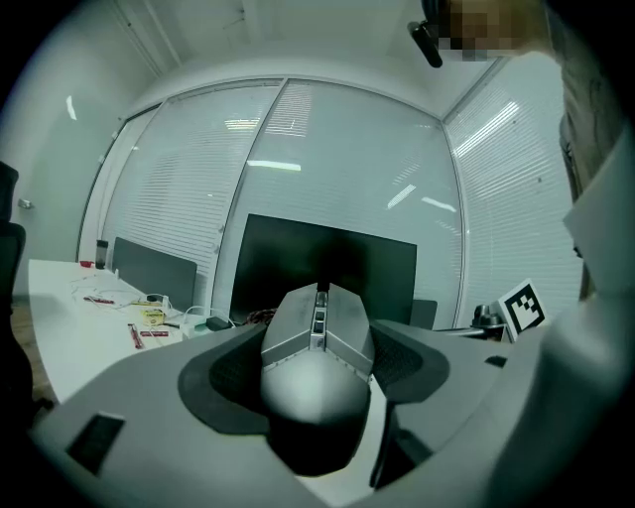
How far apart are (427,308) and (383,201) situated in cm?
54.9

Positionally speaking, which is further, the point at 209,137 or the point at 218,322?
the point at 209,137

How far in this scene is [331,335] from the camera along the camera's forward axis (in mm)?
69

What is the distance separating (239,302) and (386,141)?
107.9 cm

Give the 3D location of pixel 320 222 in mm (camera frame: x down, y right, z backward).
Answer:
(-127, 15, -642)

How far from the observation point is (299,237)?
46.5cm

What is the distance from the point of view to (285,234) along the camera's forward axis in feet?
1.512

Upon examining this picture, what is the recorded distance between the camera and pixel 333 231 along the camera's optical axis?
1.576 feet

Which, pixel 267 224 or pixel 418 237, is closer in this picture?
pixel 267 224

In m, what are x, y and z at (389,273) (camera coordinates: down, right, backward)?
(0.074, 0.248, -0.484)

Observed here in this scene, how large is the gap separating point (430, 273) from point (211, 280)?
1.041 m

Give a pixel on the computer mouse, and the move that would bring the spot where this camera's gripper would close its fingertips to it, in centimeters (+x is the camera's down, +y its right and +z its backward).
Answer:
[316,358], offset (-0.1, -0.9, 4.5)

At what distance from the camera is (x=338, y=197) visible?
2.164 ft

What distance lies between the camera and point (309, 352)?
0.067 meters

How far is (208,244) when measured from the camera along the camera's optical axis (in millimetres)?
590

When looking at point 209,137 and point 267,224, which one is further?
point 209,137

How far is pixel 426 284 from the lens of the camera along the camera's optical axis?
64.9 centimetres

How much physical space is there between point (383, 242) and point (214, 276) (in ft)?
2.286
